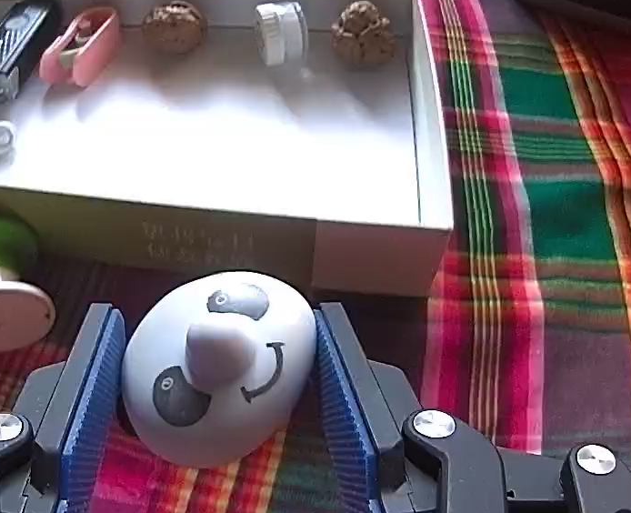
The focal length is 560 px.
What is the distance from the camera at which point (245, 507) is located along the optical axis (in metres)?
0.139

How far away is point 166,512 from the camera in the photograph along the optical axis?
0.136 m

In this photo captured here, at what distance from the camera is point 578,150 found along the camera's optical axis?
218 mm

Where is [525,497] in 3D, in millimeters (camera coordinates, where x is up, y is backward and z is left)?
(-36, -75, -33)

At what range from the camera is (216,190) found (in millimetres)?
198

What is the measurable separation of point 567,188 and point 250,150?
127 millimetres

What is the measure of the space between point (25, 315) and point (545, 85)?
239mm

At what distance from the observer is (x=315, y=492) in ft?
0.467

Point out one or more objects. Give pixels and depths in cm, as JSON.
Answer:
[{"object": "white panda-face egg toy", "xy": [219, 374], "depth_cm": 10.1}, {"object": "shallow green-walled box", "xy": [383, 246], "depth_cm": 15.4}]

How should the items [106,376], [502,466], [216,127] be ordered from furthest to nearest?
1. [216,127]
2. [106,376]
3. [502,466]

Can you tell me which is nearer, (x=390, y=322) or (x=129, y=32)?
(x=390, y=322)

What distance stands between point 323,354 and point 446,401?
67 mm

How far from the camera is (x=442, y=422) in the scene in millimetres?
85

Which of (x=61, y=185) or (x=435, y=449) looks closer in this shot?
(x=435, y=449)

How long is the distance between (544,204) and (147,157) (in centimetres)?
15.3

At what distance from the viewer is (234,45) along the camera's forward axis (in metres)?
0.246

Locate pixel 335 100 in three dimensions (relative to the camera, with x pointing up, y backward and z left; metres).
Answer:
(0.064, -0.227, -0.009)

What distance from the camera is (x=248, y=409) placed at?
10.1cm
